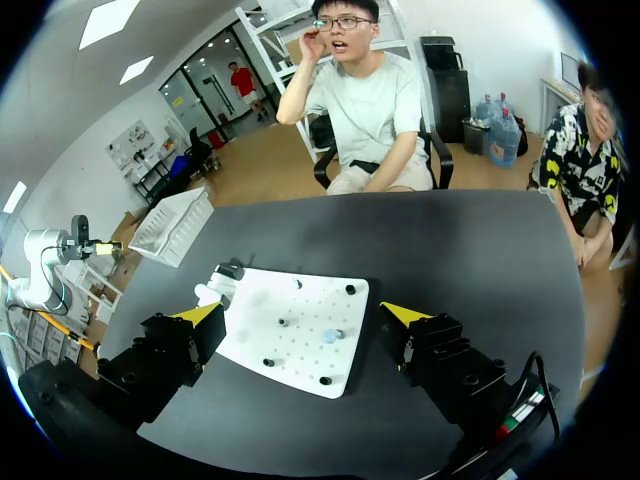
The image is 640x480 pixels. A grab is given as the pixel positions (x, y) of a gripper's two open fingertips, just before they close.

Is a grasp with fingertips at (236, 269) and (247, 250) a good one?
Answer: No

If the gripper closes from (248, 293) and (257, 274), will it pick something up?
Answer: No

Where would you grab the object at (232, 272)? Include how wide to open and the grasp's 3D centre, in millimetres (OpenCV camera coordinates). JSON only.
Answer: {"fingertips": [[227, 284], [238, 264]], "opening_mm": 44, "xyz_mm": [-138, 74, 367]}

